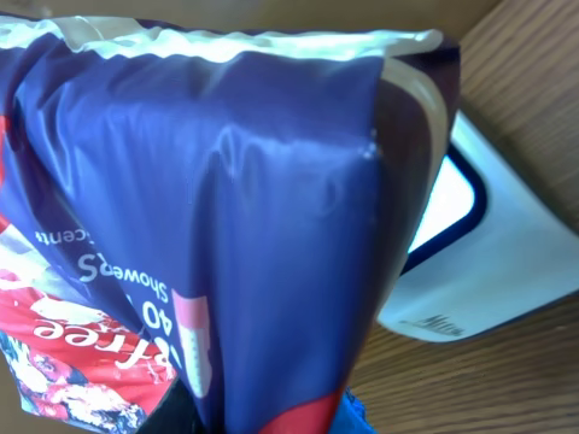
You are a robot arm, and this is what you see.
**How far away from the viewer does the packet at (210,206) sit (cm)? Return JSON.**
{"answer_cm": 6.0}

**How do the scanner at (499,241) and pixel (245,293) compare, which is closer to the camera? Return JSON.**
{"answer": "pixel (245,293)"}

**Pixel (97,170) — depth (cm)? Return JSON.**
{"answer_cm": 6.8}

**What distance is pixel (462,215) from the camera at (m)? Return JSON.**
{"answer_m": 0.159}

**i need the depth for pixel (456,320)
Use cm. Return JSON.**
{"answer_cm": 18.7}

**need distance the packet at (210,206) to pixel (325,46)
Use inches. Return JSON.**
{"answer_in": 1.4}

